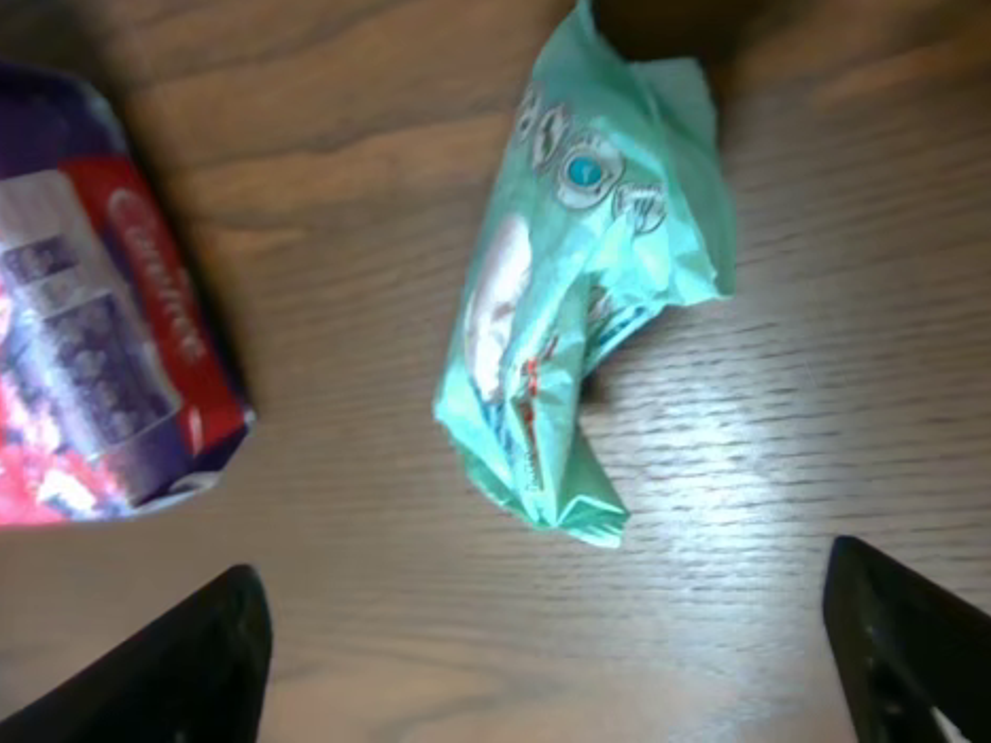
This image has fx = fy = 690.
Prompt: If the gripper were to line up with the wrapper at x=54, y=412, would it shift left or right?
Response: left

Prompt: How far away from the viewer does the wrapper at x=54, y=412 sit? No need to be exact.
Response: 18 cm

